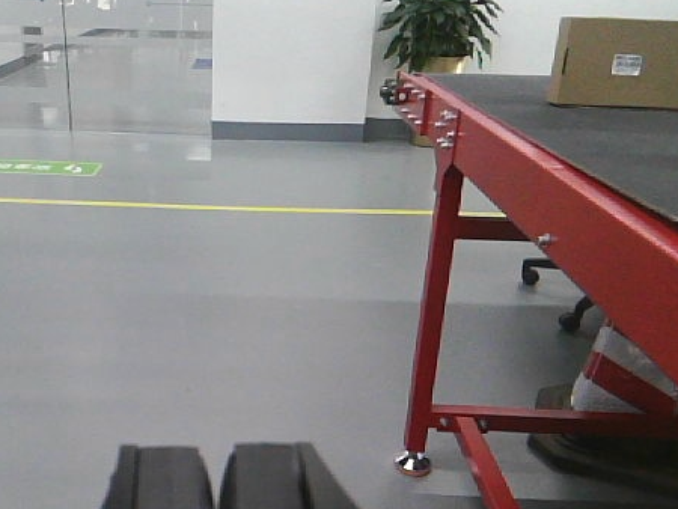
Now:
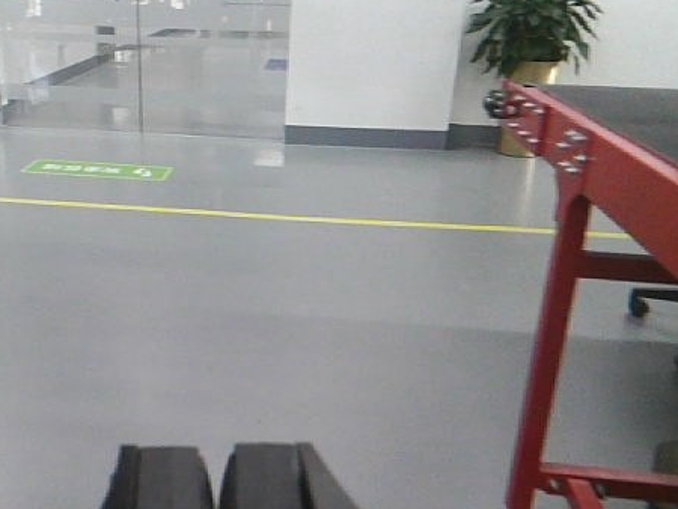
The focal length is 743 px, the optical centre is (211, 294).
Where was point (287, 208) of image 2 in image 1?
[214, 199]
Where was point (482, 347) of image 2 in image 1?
[392, 316]
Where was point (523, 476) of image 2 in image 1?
[417, 417]
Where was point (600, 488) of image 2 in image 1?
[483, 423]
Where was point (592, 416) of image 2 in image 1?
[485, 370]
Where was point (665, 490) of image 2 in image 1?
[538, 421]
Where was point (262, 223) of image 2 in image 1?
[191, 213]
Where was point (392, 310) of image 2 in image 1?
[311, 288]
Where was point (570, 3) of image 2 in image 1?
[472, 2]
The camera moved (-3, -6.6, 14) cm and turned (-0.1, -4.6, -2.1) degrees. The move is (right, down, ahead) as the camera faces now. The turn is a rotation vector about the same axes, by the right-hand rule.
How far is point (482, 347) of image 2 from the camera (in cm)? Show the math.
Same point in image 1: (392, 316)
Lens distortion: small
Corrected for the turn = (392, 316) rotated by (0.1, 4.6, 2.1) degrees = (456, 323)
Disparity in x = 456 - 482 = -26 px
Pixels from centre = 456 - 211 = 245 px
Depth = (focal length * move right - pixels from centre * move ahead) / disparity = (743 * (-3) - 245 * 14) / (-26) = (-2229 - 3430) / (-26) = -5659 / (-26) = 217.7 cm
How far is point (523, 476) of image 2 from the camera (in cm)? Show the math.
Same point in image 1: (417, 417)
Lens distortion: small
Corrected for the turn = (417, 417) rotated by (0.1, 4.6, 2.1) degrees = (478, 428)
Disparity in y = 428 - 476 = -48 px
Pixels from centre = 428 - 294 = 134 px
Depth = (focal length * move down - pixels from centre * move ahead) / disparity = (743 * (-6.6) - 134 * 14) / (-48) = (-4903.8 - 1876) / (-48) = -6779.8 / (-48) = 141.2 cm
